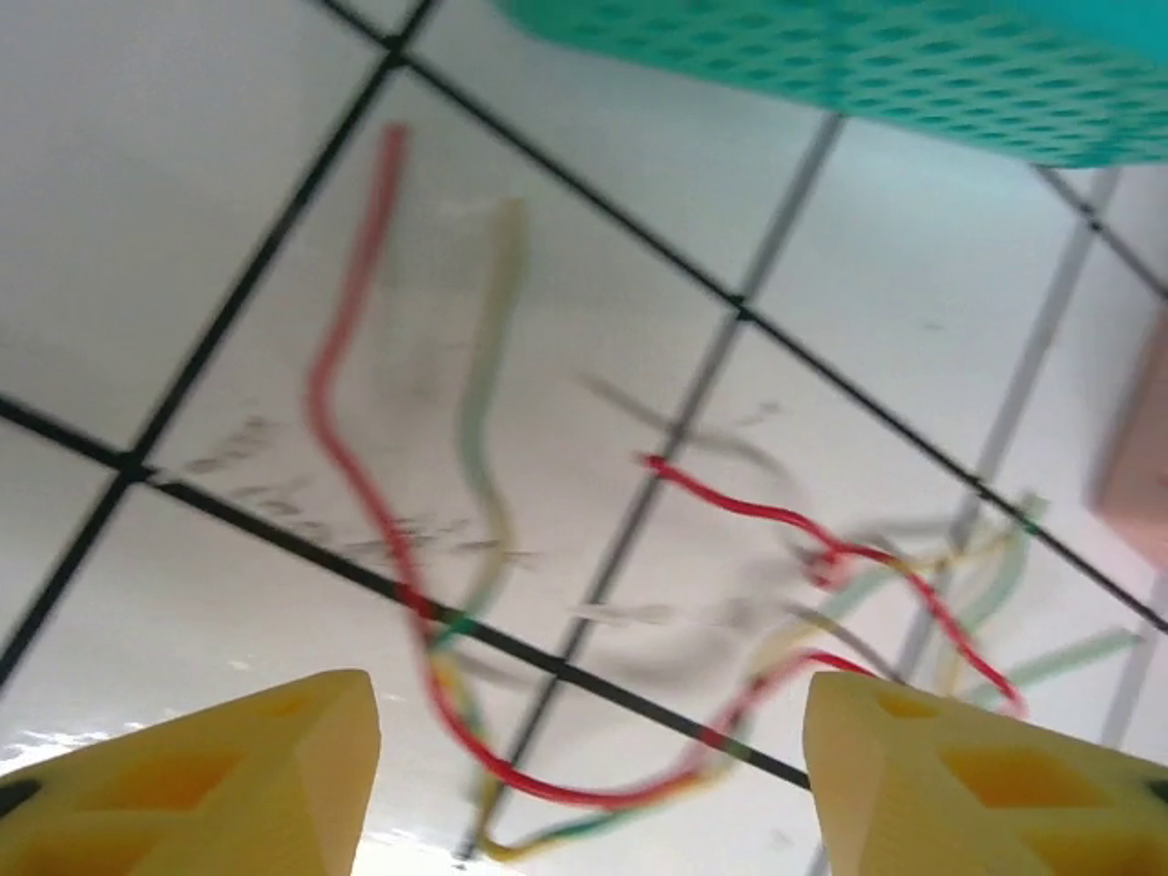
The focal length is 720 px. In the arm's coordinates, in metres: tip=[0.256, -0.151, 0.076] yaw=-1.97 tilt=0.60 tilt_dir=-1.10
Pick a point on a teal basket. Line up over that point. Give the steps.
Teal basket: at (1055, 83)
Going straight down, the gripper lands at: (459, 591)
Offset right in the image ~ 0.105 m
Offset up in the image ~ 0.105 m
Image right, in the arm's axes = (cos(yaw), sin(yaw)) = (cos(-1.97), sin(-1.97)) = (-0.389, -0.921)
Image up, in the arm's axes = (-sin(yaw), cos(yaw)) = (0.921, -0.389)
Move = offset right * image right + offset up * image up = 0.105 * (-0.389, -0.921) + 0.105 * (0.921, -0.389) = (0.056, -0.138) m
Goal = tip + move = (0.256, -0.151) + (0.056, -0.138) = (0.312, -0.289) m
Distance to move = sqrt(0.056**2 + (-0.138)**2) = 0.149 m
Already lined up (within 0.02 m)? 0.149 >= 0.02, so no
